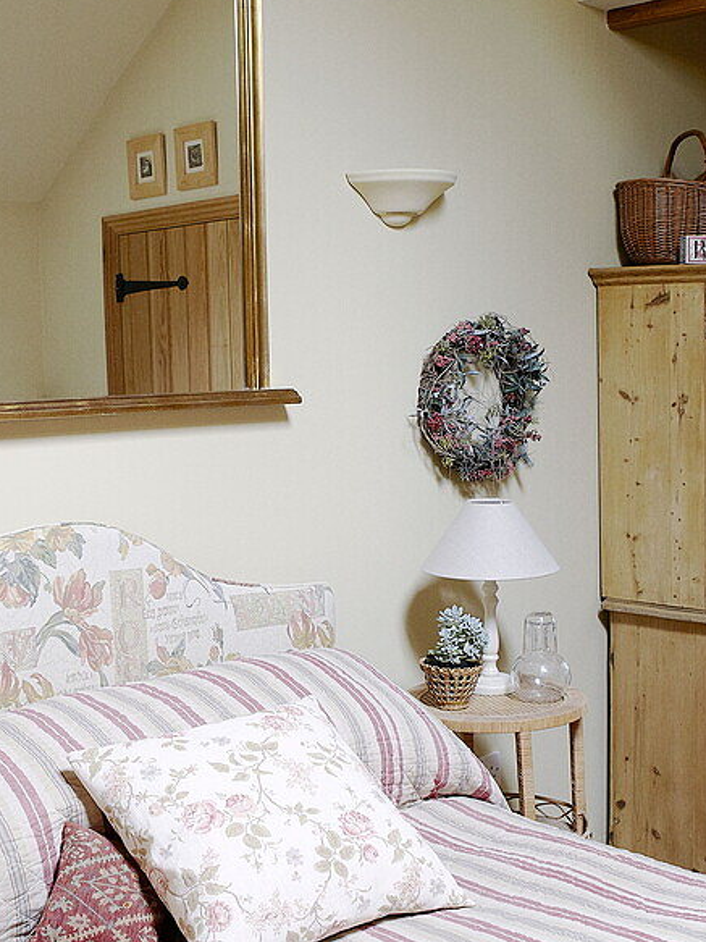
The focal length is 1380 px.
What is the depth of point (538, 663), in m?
3.000
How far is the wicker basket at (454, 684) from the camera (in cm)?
289.3
